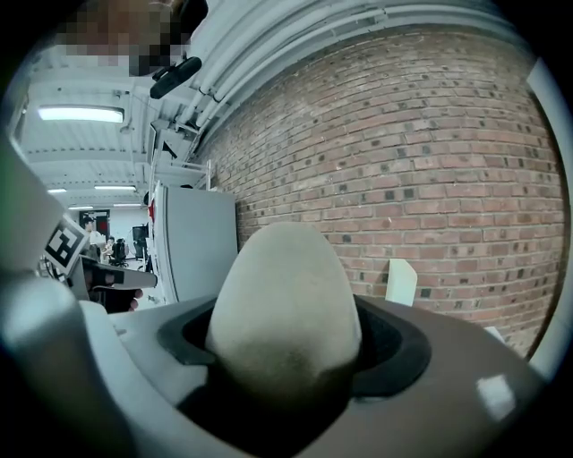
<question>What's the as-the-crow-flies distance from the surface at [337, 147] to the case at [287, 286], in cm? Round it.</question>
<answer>About 73 cm, straight-line.</answer>
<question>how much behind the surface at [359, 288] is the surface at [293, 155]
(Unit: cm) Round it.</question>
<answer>Around 19 cm deeper.</answer>
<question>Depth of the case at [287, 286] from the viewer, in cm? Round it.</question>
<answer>The case at [287, 286] sits about 6 cm away.</answer>
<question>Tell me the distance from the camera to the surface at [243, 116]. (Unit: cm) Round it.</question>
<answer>It's about 108 cm away.</answer>
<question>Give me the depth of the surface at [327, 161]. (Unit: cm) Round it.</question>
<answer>Approximately 63 cm.</answer>
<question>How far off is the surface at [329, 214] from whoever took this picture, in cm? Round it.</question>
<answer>Maybe 65 cm.</answer>
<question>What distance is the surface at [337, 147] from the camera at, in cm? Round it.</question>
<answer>Roughly 59 cm.</answer>
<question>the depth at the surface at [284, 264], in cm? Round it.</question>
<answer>I'd say 7 cm.</answer>
